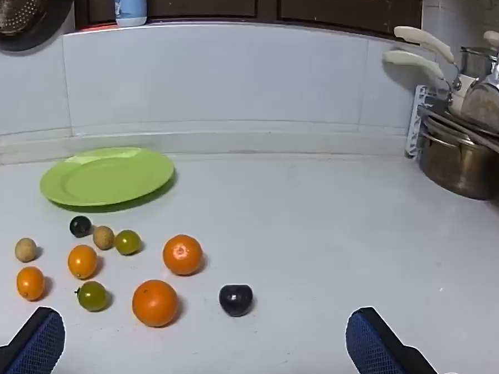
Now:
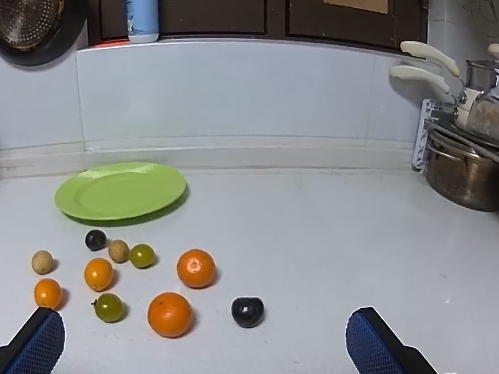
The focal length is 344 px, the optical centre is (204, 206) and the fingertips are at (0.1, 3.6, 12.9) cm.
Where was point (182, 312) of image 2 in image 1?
[168, 300]
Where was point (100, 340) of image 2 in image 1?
[84, 331]
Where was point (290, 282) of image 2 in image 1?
[280, 271]
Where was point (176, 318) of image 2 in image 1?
[162, 306]
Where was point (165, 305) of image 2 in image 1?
[150, 293]
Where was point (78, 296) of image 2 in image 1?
[62, 285]
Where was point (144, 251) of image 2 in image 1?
[129, 237]
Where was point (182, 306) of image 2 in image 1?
[167, 294]
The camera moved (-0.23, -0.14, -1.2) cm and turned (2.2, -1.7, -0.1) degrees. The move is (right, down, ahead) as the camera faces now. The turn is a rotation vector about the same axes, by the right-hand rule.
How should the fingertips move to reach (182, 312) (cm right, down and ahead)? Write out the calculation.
In image 1: (168, 300)
Lens distortion: small
Corrected for the turn = (168, 300) rotated by (-2.2, 1.7, 0.1) degrees = (178, 314)
Parallax in x = 178 - 182 = -4 px, too small to triangulate
Estimated depth ~ 28.9 cm
Right of the camera ~ -1.9 cm
Down from the camera ~ 9.2 cm
Offset = (right, down, depth) - fingertips = (-1.9, 9.2, 28.9) - (0.1, 3.6, 12.9) = (-2.0, 5.6, 16.0) cm
If I closed now, would that point be between the fingertips? no
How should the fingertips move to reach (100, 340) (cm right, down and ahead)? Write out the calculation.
In image 1: (84, 331)
Lens distortion: too large to triangulate
Estimated depth ~ 29.0 cm
Right of the camera ~ -9.6 cm
Down from the camera ~ 12.4 cm
Offset = (right, down, depth) - fingertips = (-9.6, 12.4, 29.0) - (0.1, 3.6, 12.9) = (-9.7, 8.8, 16.1) cm
If I closed now, would that point be between the fingertips? no
